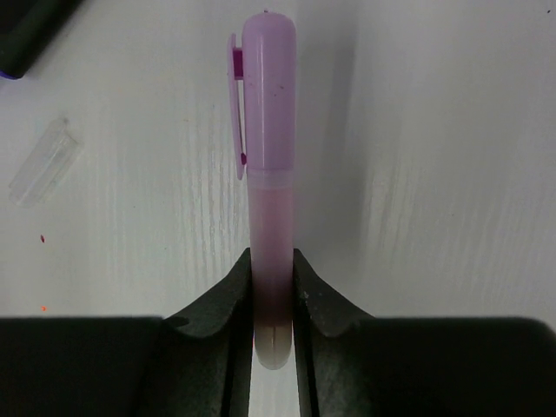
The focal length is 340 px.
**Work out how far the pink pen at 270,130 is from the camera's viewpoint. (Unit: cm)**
Roughly 9.1 cm.

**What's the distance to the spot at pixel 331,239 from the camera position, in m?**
Roughly 0.148 m.

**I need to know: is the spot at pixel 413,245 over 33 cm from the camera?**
No.

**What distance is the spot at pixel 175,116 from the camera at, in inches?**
Roughly 5.8 in.

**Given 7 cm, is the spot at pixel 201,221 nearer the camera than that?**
No.

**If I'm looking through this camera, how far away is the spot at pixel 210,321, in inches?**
Roughly 2.9 in.

